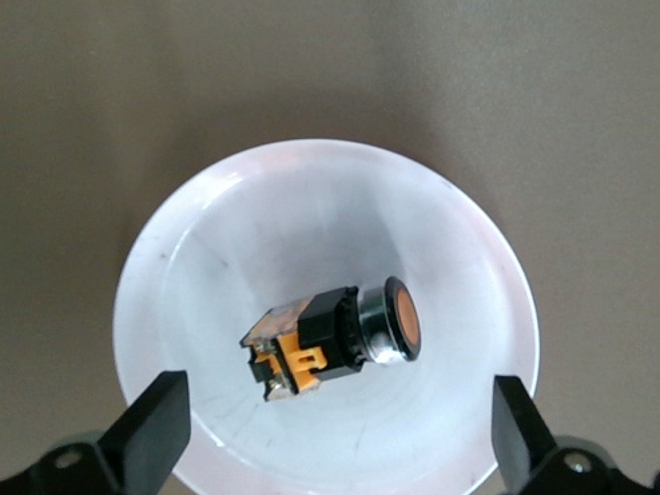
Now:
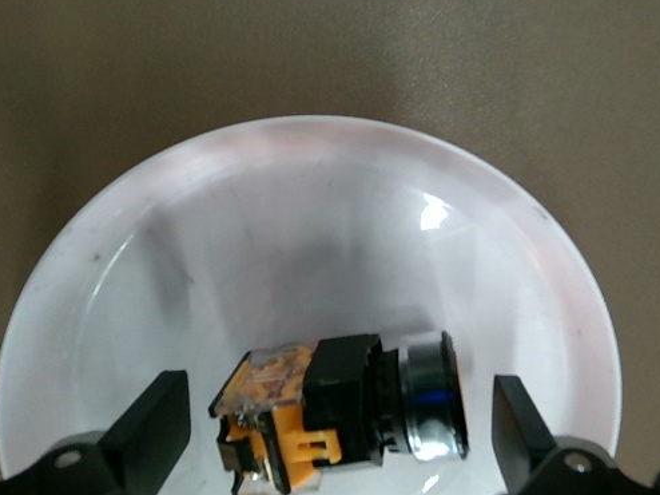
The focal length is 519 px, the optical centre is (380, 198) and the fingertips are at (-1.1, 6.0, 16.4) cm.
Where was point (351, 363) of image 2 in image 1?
[328, 304]
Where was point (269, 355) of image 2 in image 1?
[283, 308]
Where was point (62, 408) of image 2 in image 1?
[157, 359]
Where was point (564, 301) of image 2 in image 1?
[489, 249]
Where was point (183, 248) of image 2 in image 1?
[217, 242]
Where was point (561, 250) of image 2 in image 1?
[475, 214]
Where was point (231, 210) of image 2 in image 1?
[244, 213]
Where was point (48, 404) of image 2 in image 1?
[148, 357]
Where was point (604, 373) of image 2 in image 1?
[523, 297]
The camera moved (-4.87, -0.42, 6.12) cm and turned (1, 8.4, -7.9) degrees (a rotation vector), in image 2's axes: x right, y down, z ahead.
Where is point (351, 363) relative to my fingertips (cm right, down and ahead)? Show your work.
In image 1: (328, 304)
Lens distortion: small
Without the rotation = (328, 304) rotated by (-1, -8.4, 7.9) degrees = (234, 303)
Parallax in x = 234 − 351 = -117 px
Pixels from centre = 234 − 380 = -146 px
Depth = (focal length × move right − pixels from centre × move ahead) ÷ parallax = (519 × (-4.87) − (-146) × 6.12) ÷ (-117) = (-2527.53 − (-893.52)) ÷ (-117) = -1634.01 ÷ (-117) = 14.0 cm
Right of the camera = (x − centre x) × depth ÷ focal length = (351 − 380) × 14.0 ÷ 519 = -0.8 cm
Down from the camera = (y − centre y) × depth ÷ focal length = (363 − 198) × 14.0 ÷ 519 = 4.5 cm
From the fingertips = (right, down, depth) − fingertips = (-0.8, 4.5, 14.0) − (-1.1, 6.0, 16.4) = (0.3, -1.5, -2.4) cm
Would closing now pinch that exact spot? maybe
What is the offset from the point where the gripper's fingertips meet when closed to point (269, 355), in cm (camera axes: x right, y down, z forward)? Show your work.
In image 1: (283, 308)
Lens distortion: small
Without the rotation = (283, 308) rotated by (-1, -8.4, 7.9) degrees = (185, 302)
Parallax in x = 185 − 269 = -84 px
Pixels from centre = 185 − 380 = -195 px
Depth = (focal length × move right − pixels from centre × move ahead) ÷ parallax = (519 × (-4.87) − (-195) × 6.12) ÷ (-84) = (-2527.53 − (-1193.4)) ÷ (-84) = -1334.13 ÷ (-84) = 15.9 cm
Right of the camera = (x − centre x) × depth ÷ focal length = (269 − 380) × 15.9 ÷ 519 = -3.4 cm
Down from the camera = (y − centre y) × depth ÷ focal length = (355 − 198) × 15.9 ÷ 519 = 4.8 cm
From the fingertips = (right, down, depth) − fingertips = (-3.4, 4.8, 15.9) − (-1.1, 6.0, 16.4) = (-2.3, -1.2, -0.5) cm
Would closing now pinch that exact spot? maybe
